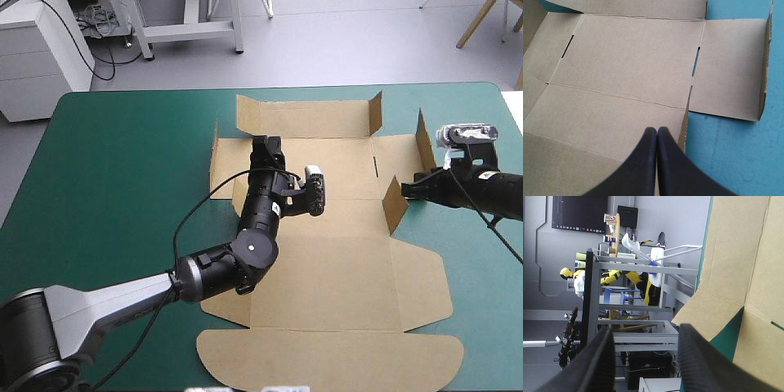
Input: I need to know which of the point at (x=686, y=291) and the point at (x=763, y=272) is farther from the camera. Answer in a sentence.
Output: The point at (x=686, y=291) is further.
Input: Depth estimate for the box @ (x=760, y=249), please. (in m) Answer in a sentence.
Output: Its depth is about 0.363m.
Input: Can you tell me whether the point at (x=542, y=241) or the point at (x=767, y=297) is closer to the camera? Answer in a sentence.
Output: Pretty sure it's the point at (x=767, y=297).
